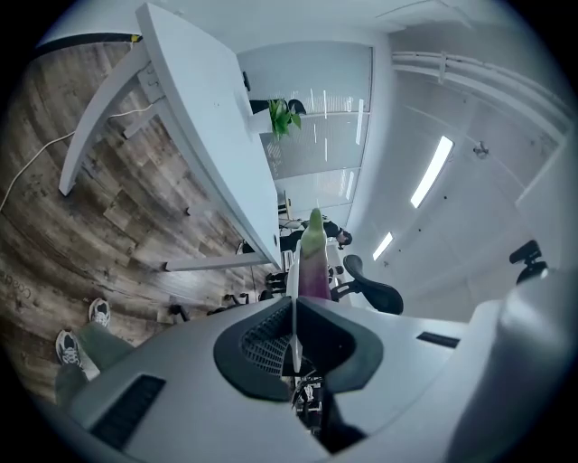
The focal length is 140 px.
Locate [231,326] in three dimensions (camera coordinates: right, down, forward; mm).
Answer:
(-32, 52, 62)

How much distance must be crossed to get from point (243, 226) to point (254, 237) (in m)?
0.06

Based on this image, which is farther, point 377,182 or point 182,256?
point 377,182

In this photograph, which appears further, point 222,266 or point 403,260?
point 403,260

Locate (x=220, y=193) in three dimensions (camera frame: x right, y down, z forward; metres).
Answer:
(-0.162, -0.087, 0.290)

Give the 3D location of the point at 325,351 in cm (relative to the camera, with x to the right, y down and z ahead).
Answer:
(2.2, 7.6, 6.7)

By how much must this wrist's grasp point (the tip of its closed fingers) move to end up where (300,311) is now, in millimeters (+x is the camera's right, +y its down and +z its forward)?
(-1, 9, -15)

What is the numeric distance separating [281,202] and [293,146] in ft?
4.22

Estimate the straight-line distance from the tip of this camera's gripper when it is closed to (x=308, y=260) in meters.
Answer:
0.03

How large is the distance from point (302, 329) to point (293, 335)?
0.042 ft

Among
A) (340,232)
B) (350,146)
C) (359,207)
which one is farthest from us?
(359,207)

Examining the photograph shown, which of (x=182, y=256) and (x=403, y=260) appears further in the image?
(x=403, y=260)

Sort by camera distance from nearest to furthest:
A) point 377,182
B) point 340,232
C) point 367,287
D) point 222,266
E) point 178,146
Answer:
point 178,146
point 367,287
point 222,266
point 340,232
point 377,182

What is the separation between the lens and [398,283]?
3.34 metres

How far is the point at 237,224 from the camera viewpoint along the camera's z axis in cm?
40.5

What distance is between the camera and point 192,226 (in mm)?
1040

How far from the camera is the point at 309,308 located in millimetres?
86

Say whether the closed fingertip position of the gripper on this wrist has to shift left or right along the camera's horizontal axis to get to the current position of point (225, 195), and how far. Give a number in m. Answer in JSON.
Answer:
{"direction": "left", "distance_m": 0.159}

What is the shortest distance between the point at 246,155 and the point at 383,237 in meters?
4.39

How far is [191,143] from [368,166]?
10.656 feet

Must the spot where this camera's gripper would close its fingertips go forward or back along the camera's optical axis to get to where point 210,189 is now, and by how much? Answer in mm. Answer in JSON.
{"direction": "forward", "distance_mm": 176}

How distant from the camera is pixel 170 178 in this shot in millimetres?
814

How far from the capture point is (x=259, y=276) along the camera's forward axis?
7.837ft

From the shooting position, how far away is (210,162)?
22.3cm

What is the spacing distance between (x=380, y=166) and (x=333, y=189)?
47.05 inches

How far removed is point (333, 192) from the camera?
10.043ft

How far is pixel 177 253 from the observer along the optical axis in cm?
82.8
